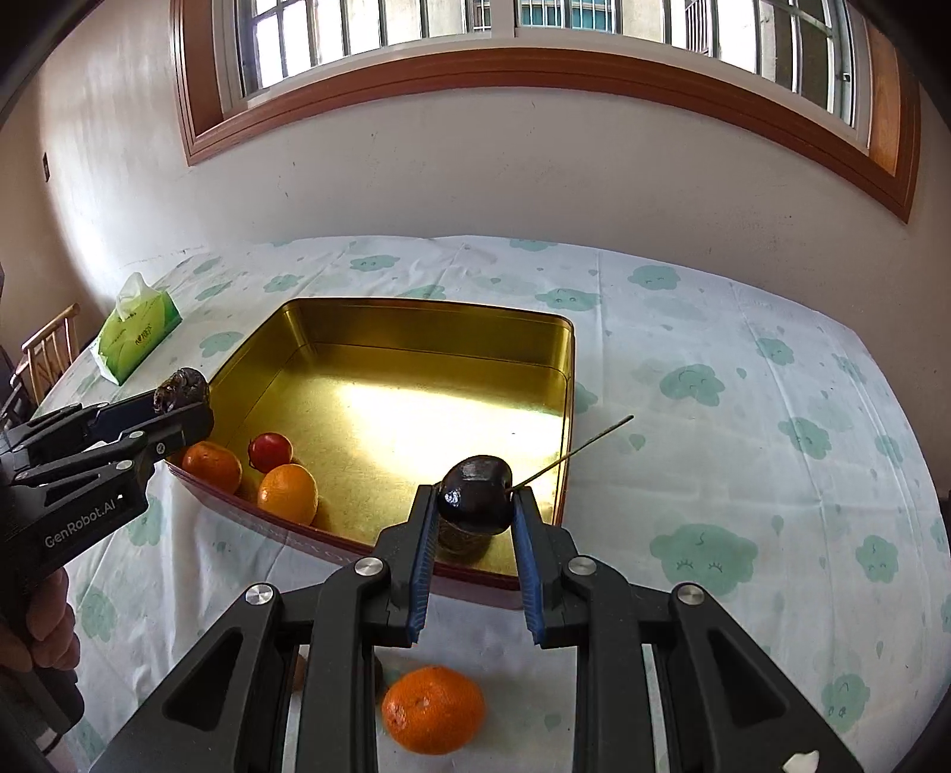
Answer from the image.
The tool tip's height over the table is 66 millimeters.
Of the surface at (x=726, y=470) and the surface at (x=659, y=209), the surface at (x=726, y=470) is lower.
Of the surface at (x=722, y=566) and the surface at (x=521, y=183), the surface at (x=722, y=566) is lower.
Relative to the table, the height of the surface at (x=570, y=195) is 43 millimeters.
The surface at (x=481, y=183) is 50 millimeters above the table.
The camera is 185 millimeters above the table.
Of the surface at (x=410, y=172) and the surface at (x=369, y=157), the surface at (x=369, y=157) is higher.
